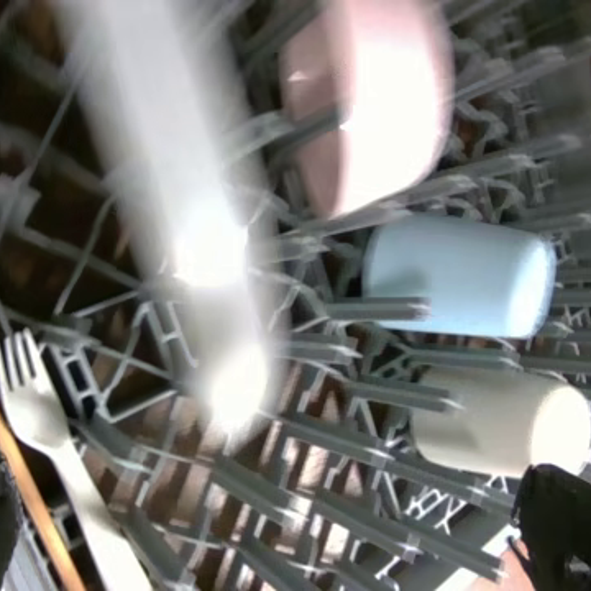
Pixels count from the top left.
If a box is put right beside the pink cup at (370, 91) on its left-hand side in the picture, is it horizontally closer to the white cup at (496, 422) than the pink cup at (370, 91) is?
No

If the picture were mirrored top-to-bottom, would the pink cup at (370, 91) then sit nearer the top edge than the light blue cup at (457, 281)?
No

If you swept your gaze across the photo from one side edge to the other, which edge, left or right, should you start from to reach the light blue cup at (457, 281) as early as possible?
Right

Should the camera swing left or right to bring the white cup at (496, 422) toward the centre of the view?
Right

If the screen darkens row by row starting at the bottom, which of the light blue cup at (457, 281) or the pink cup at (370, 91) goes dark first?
The light blue cup

